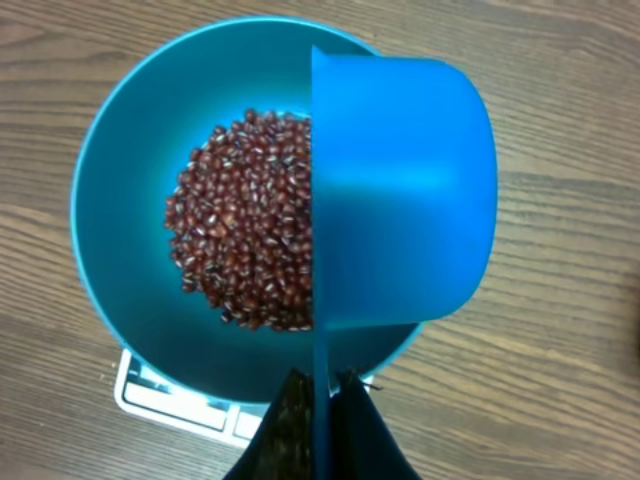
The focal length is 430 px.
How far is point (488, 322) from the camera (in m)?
0.285
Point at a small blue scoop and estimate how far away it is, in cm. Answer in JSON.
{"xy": [399, 187], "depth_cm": 9.3}
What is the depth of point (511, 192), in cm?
28.6
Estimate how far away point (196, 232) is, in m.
0.235
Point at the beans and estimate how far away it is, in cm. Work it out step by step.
Position in the image: (239, 228)
Endpoints: (236, 120), (239, 324)
Size in the image = √((239 - 236)² + (324 - 120)²) = 204 px
Actual size ≈ 11.3 cm
Depth = focal length · actual size / size in the image = 430 · 11.3 / 204 = 23.8 cm
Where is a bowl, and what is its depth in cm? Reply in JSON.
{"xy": [124, 187], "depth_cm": 21.3}
